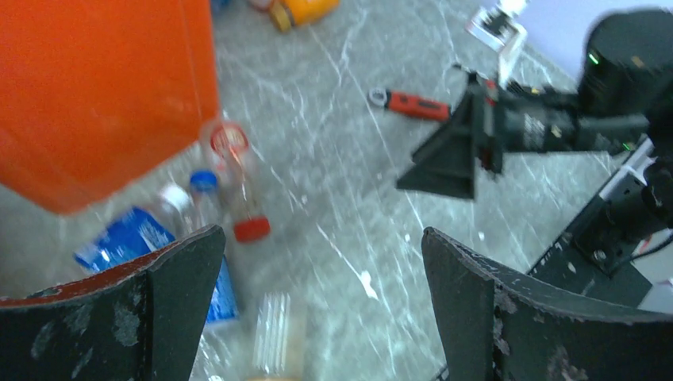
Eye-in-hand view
Query: Suppose a camera move to centre the bottle at [148, 226] is too large. Which side of centre will the bottle at [148, 226] end up on, right or left?
Result: Right.
Query: Pulling the bottle at [148, 226] toward the side edge of the photo it's closest to: right or left?
Result: Left.
